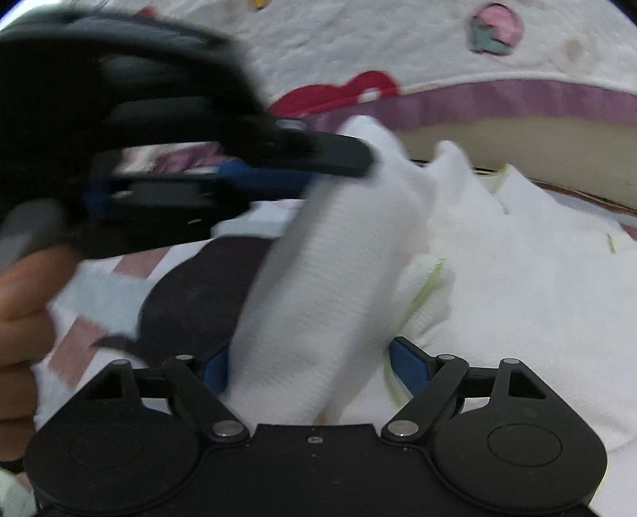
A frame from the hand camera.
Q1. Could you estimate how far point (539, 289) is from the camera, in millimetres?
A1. Approximately 174 mm.

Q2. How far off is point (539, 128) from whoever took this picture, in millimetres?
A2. Its depth is about 258 mm.

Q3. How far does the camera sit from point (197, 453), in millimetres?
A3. Roughly 47 mm.

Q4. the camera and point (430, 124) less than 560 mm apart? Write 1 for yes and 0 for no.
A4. 1

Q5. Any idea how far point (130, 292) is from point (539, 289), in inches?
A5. Straight line: 14.1 in.

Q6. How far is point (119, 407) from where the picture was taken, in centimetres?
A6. The depth is 5.5 cm.

